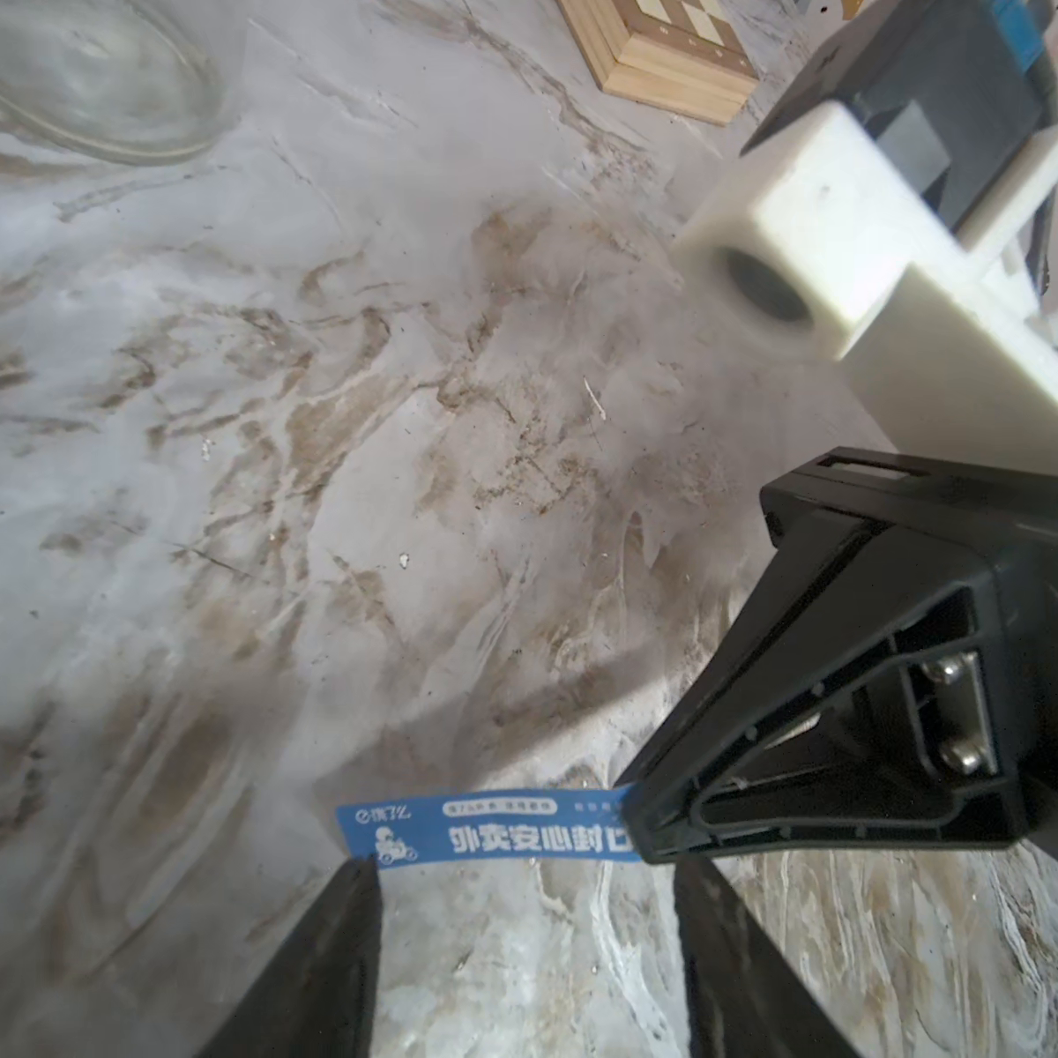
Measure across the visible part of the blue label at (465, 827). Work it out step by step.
Actual span ≈ 6.1 cm
Edge pixels: (342, 831), (624, 824)
Apparent span = √((624 - 342)² + (831 - 824)²) = 282 px
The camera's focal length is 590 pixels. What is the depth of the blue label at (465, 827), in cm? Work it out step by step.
Distance = focal length × actual span / apparent span = 590 × 6.1 / 282 = 12.8 cm
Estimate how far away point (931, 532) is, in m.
0.115
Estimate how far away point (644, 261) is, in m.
0.294
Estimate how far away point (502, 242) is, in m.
0.244
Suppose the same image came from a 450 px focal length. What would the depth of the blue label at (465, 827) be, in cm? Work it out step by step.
Distance = focal length × actual span / apparent span = 450 × 6.1 / 282 = 9.7 cm
